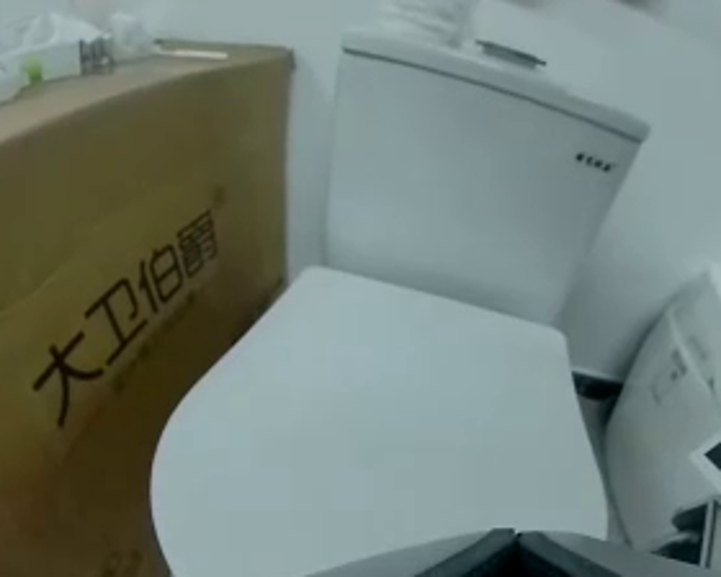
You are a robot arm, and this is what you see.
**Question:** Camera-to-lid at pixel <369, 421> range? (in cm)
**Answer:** 36.8 cm

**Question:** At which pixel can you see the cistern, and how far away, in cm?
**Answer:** <472, 176>, 44.1 cm

